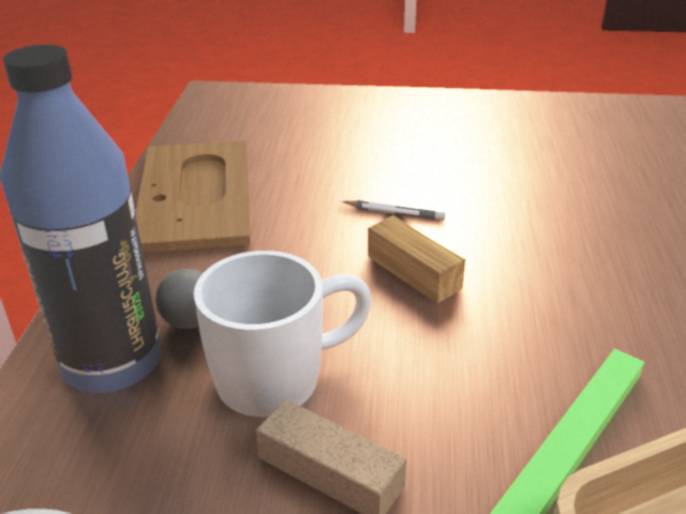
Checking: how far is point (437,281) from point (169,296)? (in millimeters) 178
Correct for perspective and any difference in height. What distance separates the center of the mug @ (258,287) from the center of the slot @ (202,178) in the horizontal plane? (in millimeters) 246
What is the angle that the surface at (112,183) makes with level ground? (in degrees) 90
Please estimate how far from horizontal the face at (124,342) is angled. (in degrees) 90
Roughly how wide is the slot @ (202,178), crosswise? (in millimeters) 39
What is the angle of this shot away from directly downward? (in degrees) 54
